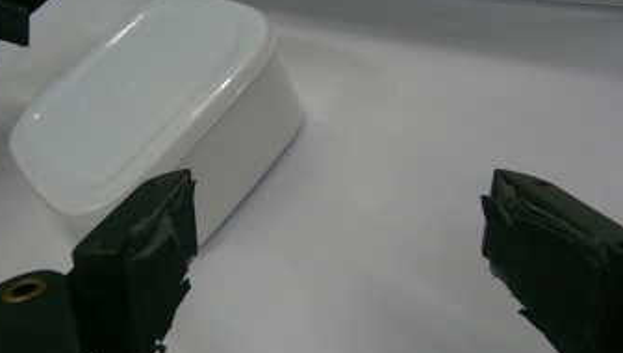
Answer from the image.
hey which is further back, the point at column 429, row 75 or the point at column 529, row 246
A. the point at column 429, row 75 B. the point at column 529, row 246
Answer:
A
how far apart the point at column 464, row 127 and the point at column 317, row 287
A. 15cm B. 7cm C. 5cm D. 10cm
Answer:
D
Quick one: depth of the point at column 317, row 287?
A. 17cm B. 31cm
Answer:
A
